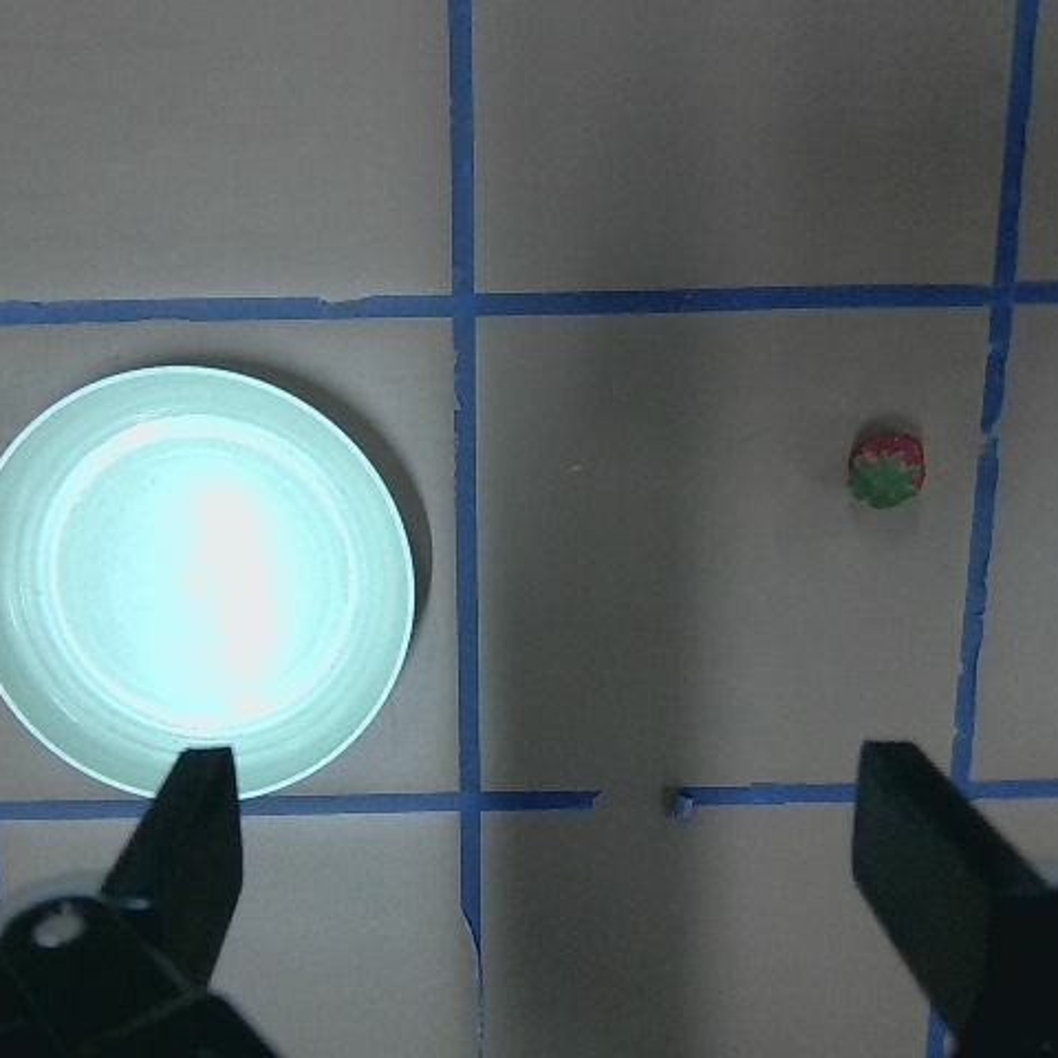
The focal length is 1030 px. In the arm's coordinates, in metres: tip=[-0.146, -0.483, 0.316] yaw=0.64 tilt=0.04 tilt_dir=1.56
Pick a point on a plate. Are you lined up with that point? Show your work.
Plate: pixel (192, 571)
Spot straight below the gripper: (494, 491)
Offset right in the picture: about -0.138 m
Offset up in the picture: about -0.034 m
Picture right, in the arm's axes = (cos(yaw), sin(yaw)) = (cos(0.64), sin(0.64)) = (0.802, 0.597)
Picture up, in the arm's axes = (-sin(yaw), cos(yaw)) = (-0.597, 0.802)
Move = offset right * picture right + offset up * picture up = -0.138 * (0.802, 0.597) + (-0.034) * (-0.597, 0.802) = (-0.090, -0.110) m
New position = tip + move = (-0.146, -0.483) + (-0.090, -0.110) = (-0.236, -0.593) m
Length of the move = sqrt((-0.090)^2 + (-0.110)^2) = 0.142 m
Lined up (within 0.02 m)? 0.142 >= 0.02, so no
